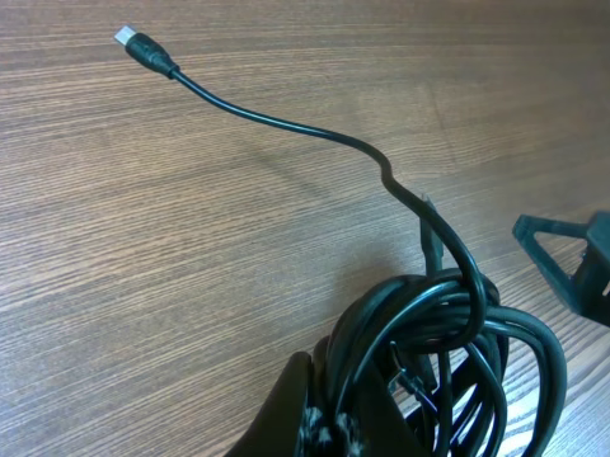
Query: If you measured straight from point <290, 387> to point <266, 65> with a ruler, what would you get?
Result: 33.4 centimeters
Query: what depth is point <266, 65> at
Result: 36.0 centimeters
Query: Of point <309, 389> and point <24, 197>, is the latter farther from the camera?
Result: yes
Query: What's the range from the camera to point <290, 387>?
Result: 7.4 centimeters
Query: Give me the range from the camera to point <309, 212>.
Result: 33.9 centimeters
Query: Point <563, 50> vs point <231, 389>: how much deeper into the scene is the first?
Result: 26.5 centimeters
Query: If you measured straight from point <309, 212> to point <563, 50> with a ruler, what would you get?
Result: 47.7 centimeters
